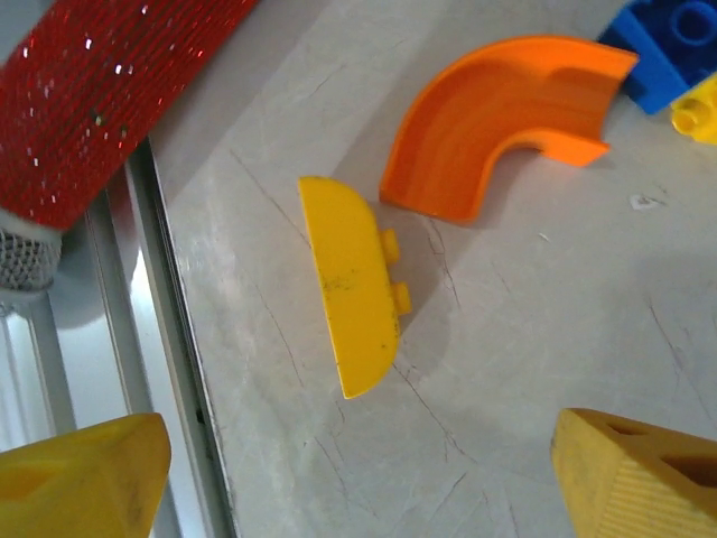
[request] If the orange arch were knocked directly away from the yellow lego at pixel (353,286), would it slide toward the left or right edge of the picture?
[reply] Right
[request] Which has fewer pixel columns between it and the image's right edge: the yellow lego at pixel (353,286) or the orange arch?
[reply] The orange arch
